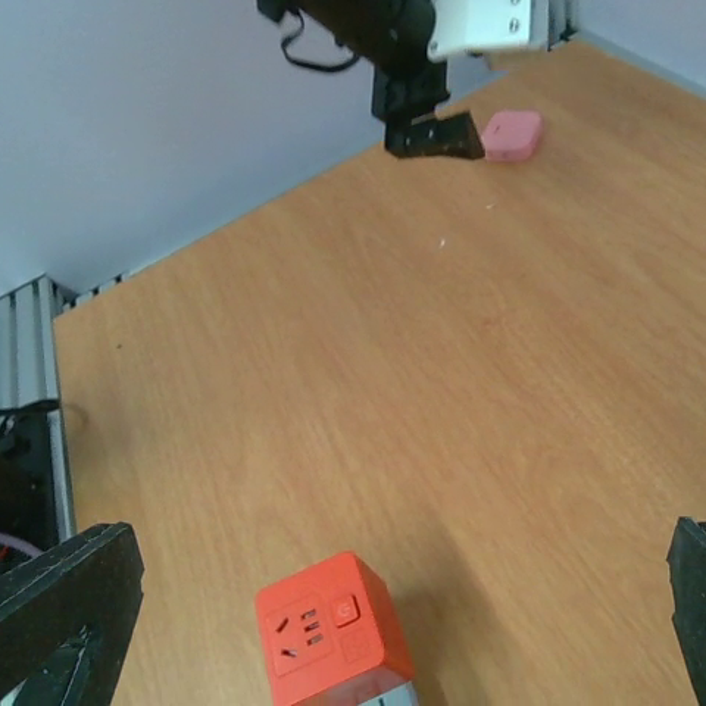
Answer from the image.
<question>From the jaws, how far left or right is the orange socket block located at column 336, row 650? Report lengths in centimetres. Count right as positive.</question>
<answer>-3.2</answer>
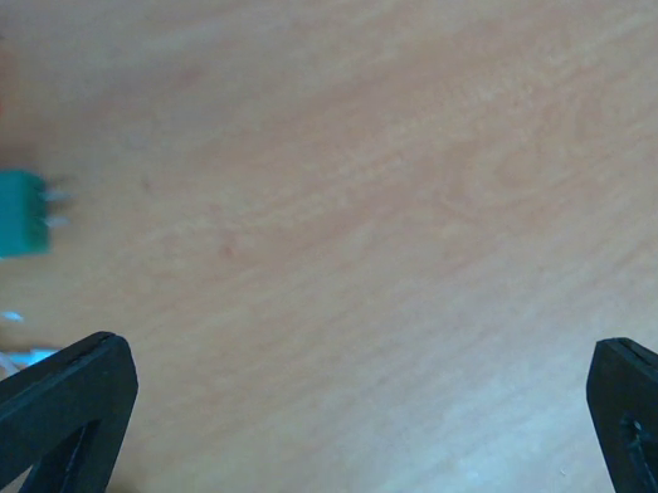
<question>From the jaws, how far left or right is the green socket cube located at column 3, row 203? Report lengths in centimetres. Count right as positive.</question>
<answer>-16.9</answer>
